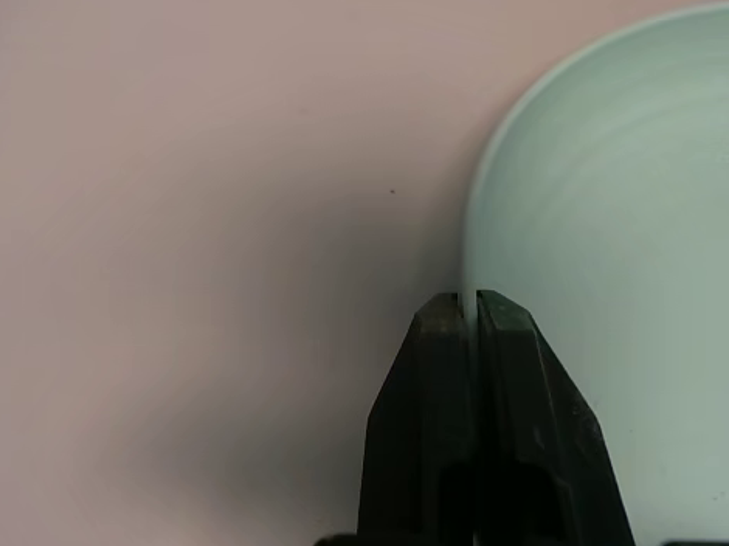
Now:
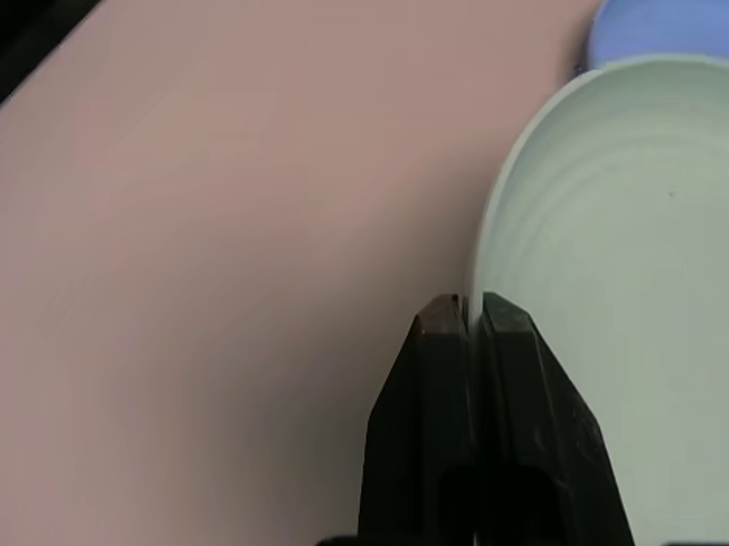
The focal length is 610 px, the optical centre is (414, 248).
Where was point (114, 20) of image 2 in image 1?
out of view
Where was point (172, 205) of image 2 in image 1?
out of view
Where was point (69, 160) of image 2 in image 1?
out of view
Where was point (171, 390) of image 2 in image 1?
[326, 216]
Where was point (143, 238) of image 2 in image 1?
[269, 12]
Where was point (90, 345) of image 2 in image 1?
[210, 156]
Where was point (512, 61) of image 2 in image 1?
out of view
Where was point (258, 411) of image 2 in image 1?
[451, 246]
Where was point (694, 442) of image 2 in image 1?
out of view
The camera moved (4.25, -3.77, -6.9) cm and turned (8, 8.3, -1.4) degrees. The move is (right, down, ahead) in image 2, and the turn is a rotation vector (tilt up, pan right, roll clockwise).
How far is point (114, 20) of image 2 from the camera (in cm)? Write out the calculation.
Match in image 1: out of view, so can't triangulate
Depth by eye ≈ 26.9 cm
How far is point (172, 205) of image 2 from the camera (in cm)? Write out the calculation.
Match in image 1: out of view, so can't triangulate
Depth by eye ≈ 23.8 cm
